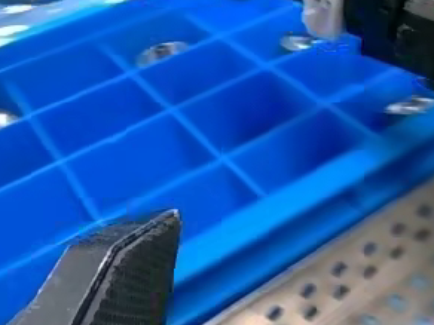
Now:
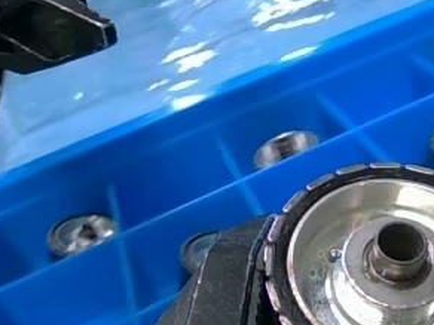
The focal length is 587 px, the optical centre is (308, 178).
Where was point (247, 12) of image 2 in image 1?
out of view
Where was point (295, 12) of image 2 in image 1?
out of view
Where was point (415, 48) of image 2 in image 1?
out of view
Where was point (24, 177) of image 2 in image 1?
out of view
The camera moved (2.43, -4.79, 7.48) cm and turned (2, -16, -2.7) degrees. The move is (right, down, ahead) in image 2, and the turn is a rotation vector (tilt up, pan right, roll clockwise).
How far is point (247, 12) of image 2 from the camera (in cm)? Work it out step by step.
In image 1: out of view, so can't triangulate
Estimated depth: about 52.0 cm
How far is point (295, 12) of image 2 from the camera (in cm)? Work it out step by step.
In image 1: out of view, so can't triangulate
Estimated depth: about 48.9 cm
